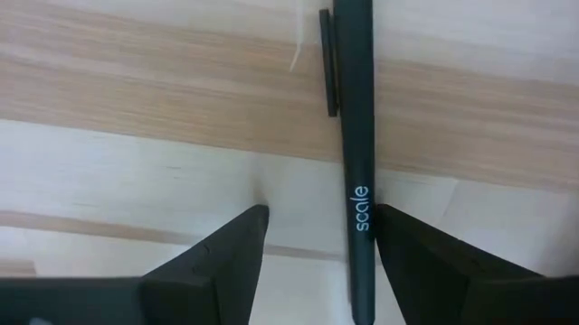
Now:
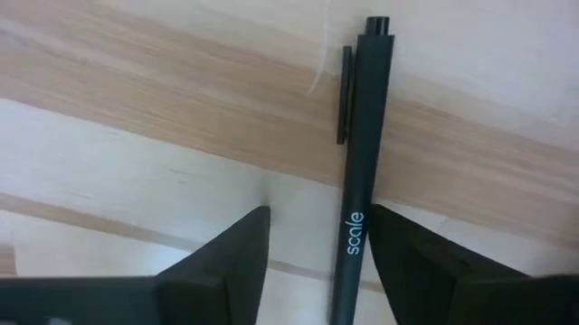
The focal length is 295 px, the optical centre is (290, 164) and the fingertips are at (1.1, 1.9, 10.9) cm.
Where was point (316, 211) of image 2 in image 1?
[319, 191]
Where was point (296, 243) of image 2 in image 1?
[303, 227]
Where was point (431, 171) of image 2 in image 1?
[438, 133]
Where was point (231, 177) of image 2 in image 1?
[225, 167]
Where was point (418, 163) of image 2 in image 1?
[421, 126]
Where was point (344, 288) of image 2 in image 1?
[359, 270]
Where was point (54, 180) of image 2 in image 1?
[60, 191]
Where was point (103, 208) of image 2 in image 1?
[108, 215]
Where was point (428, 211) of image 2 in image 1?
[438, 177]
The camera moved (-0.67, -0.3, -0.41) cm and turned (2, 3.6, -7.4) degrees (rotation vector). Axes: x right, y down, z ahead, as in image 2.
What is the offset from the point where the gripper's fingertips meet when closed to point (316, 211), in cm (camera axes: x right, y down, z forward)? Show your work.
In image 1: (319, 191)
Lens distortion: small
Without the rotation = (319, 191) rotated by (-2, -3.6, 7.4) degrees = (296, 204)
Shift in x = 296 - 316 = -20 px
Pixels from centre = 296 - 290 = 6 px
Depth = (focal length * move right - pixels from centre * move ahead) / shift = (295 * (-0.67) - 6 * (-0.41)) / (-20) = (-197.65 - (-2.46)) / (-20) = -195.19 / (-20) = 9.8 cm
Right of the camera = (x - centre x) * depth / focal length = (316 - 290) * 9.8 / 295 = 0.9 cm
Down from the camera = (y - centre y) * depth / focal length = (211 - 164) * 9.8 / 295 = 1.6 cm
From the fingertips = (right, down, depth) - fingertips = (0.9, 1.6, 9.8) - (1.1, 1.9, 10.9) = (-0.2, -0.3, -1.1) cm
Between the fingers? yes
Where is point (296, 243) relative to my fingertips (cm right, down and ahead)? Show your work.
In image 1: (303, 227)
Lens distortion: small
Without the rotation = (303, 227) rotated by (-2, -3.6, 7.4) degrees = (276, 238)
Shift in x = 276 - 296 = -20 px
Pixels from centre = 276 - 290 = -14 px
Depth = (focal length * move right - pixels from centre * move ahead) / shift = (295 * (-0.67) - (-14) * (-0.41)) / (-20) = (-197.65 - 5.74) / (-20) = -203.39 / (-20) = 10.2 cm
Right of the camera = (x - centre x) * depth / focal length = (296 - 290) * 10.2 / 295 = 0.2 cm
Down from the camera = (y - centre y) * depth / focal length = (243 - 164) * 10.2 / 295 = 2.7 cm
From the fingertips = (right, down, depth) - fingertips = (0.2, 2.7, 10.2) - (1.1, 1.9, 10.9) = (-0.9, 0.8, -0.7) cm
Between the fingers? yes
